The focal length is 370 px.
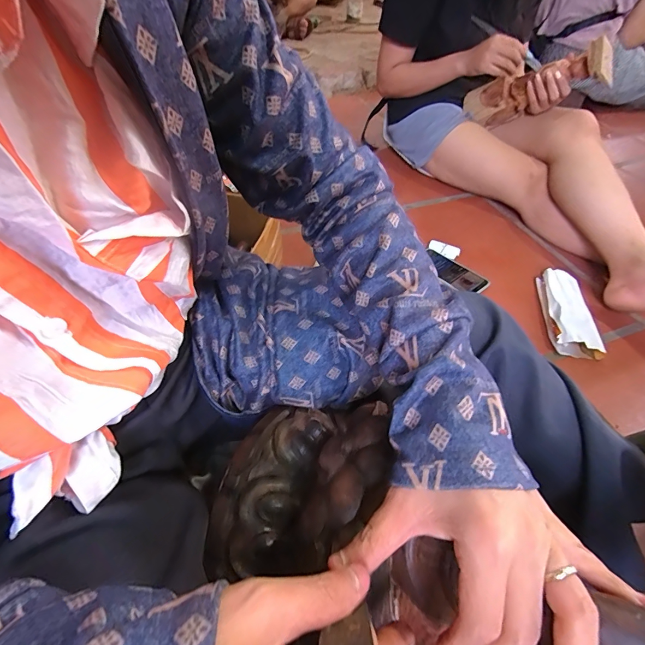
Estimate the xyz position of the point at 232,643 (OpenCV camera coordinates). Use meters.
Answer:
(-0.035, 0.125, 0.144)

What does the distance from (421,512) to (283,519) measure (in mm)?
121

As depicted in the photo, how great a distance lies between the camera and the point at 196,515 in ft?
0.870

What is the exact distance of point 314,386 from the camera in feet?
1.055

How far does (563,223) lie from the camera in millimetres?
803

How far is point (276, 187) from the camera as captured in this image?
28.0cm

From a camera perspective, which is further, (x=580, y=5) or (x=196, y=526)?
(x=580, y=5)

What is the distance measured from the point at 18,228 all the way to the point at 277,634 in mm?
217

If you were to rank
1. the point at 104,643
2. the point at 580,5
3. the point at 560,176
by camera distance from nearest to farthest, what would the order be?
the point at 104,643
the point at 560,176
the point at 580,5

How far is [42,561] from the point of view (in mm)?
216

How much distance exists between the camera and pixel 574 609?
0.164 m

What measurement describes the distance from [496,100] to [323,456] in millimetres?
973

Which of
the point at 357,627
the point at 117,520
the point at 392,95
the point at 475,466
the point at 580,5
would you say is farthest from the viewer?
the point at 580,5

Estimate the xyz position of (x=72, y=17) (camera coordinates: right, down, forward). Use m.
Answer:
(-0.101, -0.124, 0.150)

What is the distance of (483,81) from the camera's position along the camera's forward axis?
933mm

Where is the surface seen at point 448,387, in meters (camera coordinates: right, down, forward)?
(0.074, 0.039, 0.216)

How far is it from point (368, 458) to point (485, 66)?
36.97 inches

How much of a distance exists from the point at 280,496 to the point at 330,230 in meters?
0.213

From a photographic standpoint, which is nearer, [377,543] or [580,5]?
[377,543]

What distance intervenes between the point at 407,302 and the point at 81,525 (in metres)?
0.255

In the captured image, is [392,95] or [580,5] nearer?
[392,95]

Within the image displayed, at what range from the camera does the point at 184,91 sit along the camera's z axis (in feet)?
0.643

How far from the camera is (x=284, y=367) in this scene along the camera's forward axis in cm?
31.8
